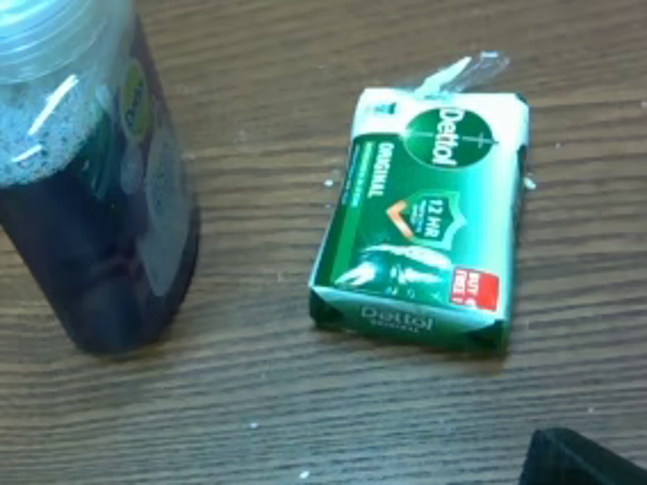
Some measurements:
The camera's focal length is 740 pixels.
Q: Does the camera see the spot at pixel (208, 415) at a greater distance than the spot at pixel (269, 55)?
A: no
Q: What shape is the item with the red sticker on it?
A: A rectangular block
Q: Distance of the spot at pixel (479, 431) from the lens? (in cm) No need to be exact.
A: 22
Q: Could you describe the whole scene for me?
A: A brown wood-grain surface holds a bottle of dark, foamy liquid on the left and a green and white Dettol Original pack to its right. Small white specks are scattered over the surface. Part of a black object shows in the bottom right corner.
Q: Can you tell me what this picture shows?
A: A green and white Dettol pack and a clear bottle of dark liquid are on a brown wood-grain surface.
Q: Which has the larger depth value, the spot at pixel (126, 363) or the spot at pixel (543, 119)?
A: spot at pixel (543, 119)
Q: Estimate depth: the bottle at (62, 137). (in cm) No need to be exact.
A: 17
